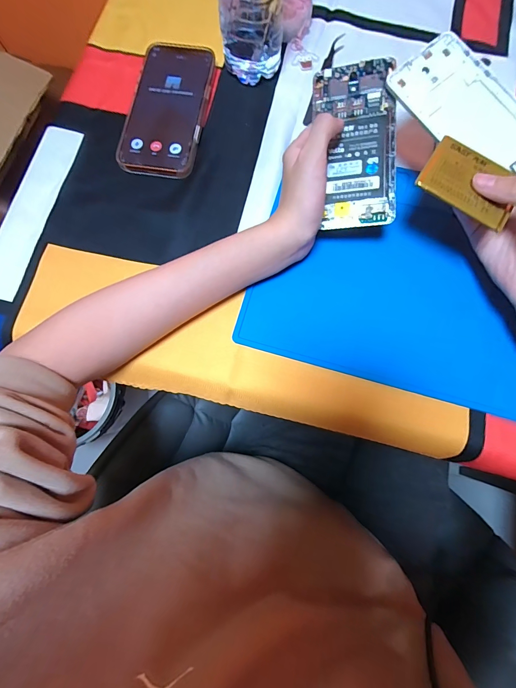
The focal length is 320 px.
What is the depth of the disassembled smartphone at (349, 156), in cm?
28.1
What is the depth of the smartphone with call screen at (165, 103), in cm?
35.3
